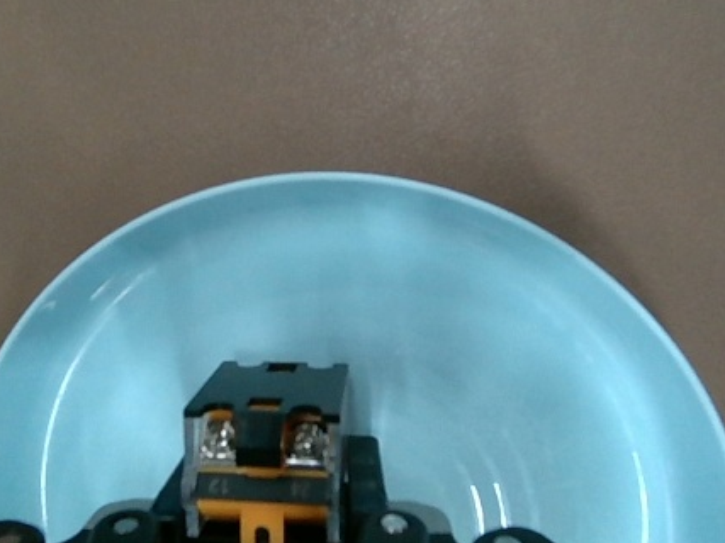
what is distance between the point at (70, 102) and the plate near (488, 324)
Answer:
About 119mm.
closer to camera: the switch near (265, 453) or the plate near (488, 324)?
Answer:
The switch.
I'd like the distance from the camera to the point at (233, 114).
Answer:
About 160mm.
